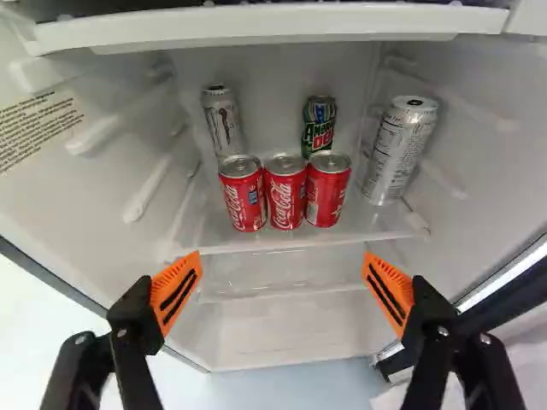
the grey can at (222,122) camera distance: 34.4 centimeters
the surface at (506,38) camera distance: 17.5 centimeters
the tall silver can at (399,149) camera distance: 27.3 centimeters
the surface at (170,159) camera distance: 33.1 centimeters
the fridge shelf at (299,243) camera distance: 29.8 centimeters
